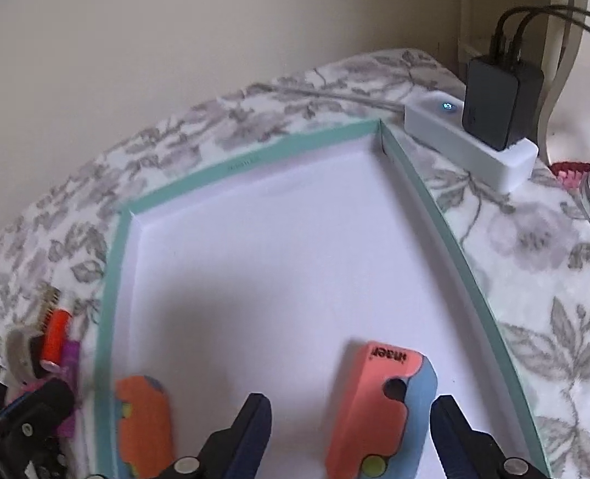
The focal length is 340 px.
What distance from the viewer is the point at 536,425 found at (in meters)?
0.098

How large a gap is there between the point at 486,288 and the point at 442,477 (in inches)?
4.39

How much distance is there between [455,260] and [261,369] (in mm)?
124

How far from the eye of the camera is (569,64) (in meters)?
0.170

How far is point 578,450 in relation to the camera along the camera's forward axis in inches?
3.97

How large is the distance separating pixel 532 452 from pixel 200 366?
18.7 centimetres

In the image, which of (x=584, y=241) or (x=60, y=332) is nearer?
(x=584, y=241)

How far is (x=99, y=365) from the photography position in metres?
0.182

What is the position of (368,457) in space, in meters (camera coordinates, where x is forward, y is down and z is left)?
(0.118, 0.091, -0.029)

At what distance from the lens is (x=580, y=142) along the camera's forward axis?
22.6 cm

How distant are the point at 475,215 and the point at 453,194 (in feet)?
0.080

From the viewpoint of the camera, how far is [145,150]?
15.56 inches

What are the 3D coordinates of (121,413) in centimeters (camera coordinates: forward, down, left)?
(16.3, 9.5, 10.8)

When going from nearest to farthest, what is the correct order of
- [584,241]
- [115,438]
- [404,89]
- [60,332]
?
[115,438] < [584,241] < [60,332] < [404,89]

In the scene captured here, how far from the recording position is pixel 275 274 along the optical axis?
21.6 centimetres

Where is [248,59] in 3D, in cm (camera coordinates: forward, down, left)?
(42.0, -25.2, 7.2)

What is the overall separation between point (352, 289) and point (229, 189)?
14.2cm

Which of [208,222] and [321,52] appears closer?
[208,222]

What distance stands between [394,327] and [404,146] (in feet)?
0.550

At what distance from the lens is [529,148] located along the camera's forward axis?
0.672 ft

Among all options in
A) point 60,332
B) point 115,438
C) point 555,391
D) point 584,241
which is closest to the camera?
point 555,391

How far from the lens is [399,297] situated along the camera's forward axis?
0.183m

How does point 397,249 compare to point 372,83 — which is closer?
point 397,249
